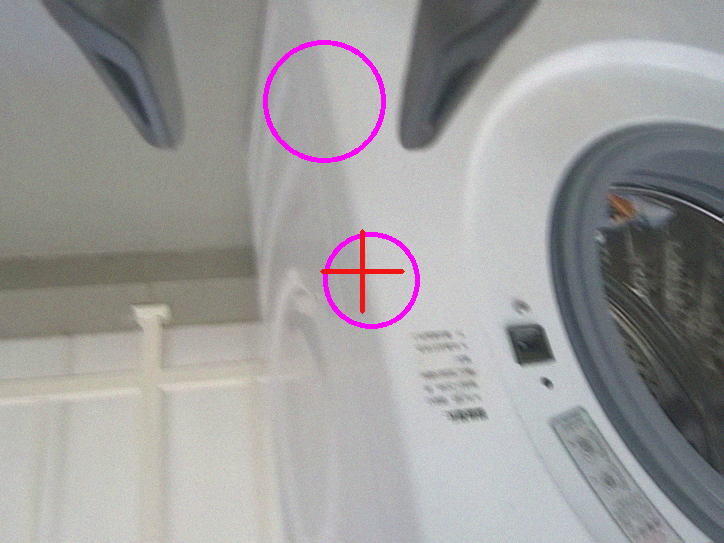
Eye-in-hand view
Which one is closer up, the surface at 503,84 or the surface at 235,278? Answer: The surface at 503,84
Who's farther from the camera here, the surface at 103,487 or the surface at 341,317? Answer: The surface at 103,487
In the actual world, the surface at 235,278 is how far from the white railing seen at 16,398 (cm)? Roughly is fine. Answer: Approximately 46 centimeters
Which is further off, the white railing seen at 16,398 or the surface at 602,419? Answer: The white railing seen at 16,398
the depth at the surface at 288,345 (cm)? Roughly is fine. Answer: Approximately 52 centimeters
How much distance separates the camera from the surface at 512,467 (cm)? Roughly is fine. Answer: Approximately 29 centimeters
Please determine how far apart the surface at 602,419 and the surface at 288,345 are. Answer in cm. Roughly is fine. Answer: Approximately 28 centimeters
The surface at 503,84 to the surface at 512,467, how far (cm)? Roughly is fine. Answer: Approximately 26 centimeters
